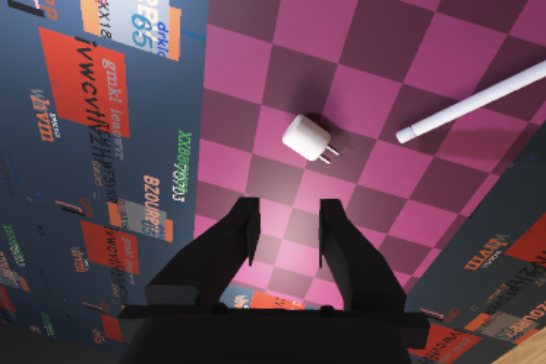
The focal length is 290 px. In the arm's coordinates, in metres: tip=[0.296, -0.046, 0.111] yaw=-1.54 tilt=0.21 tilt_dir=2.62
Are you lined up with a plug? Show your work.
Plug: pixel (308, 139)
Going straight down, the gripper lands at: (315, 116)
Error right in the image ≈ -0.003 m
Error up in the image ≈ -0.009 m
Image right, in the arm's axes = (cos(yaw), sin(yaw)) = (cos(-1.54), sin(-1.54)) = (0.031, -1.000)
Image up, in the arm's axes = (-sin(yaw), cos(yaw)) = (1.000, 0.031)
Move = error right * image right + error up * image up = -0.003 * (0.031, -1.000) + (-0.009) * (1.000, 0.031) = (-0.009, 0.003) m
Target = tip + move = (0.296, -0.046) + (-0.009, 0.003) = (0.287, -0.043) m
Length of the move = sqrt((-0.009)^2 + 0.003^2) = 0.009 m
Lined up (within 0.02 m)? 0.009 < 0.02, so yes
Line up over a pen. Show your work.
Pen: pixel (489, 95)
Going straight down, the gripper lands at: (315, 116)
Error right in the image ≈ 0.136 m
Error up in the image ≈ 0.034 m
Image right, in the arm's axes = (cos(yaw), sin(yaw)) = (cos(-1.54), sin(-1.54)) = (0.031, -1.000)
Image up, in the arm's axes = (-sin(yaw), cos(yaw)) = (1.000, 0.031)
Move = error right * image right + error up * image up = 0.136 * (0.031, -1.000) + 0.034 * (1.000, 0.031) = (0.038, -0.135) m
Target = tip + move = (0.296, -0.046) + (0.038, -0.135) = (0.334, -0.181) m
Length of the move = sqrt(0.038^2 + (-0.135)^2) = 0.140 m
Lined up before moving (within 0.02 m)? 0.140 >= 0.02, so no
